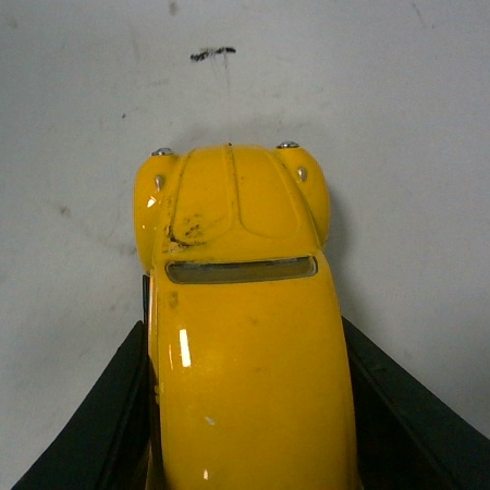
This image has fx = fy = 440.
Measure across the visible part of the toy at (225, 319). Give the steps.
True size ≈ 3.8 cm
Endpoints: (147, 323), (339, 314)
Size in pixels = √((339 - 147)² + (323 - 314)²) = 192 px
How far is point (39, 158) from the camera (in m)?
0.131
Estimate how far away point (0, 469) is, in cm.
10.7
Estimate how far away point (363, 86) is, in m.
0.141
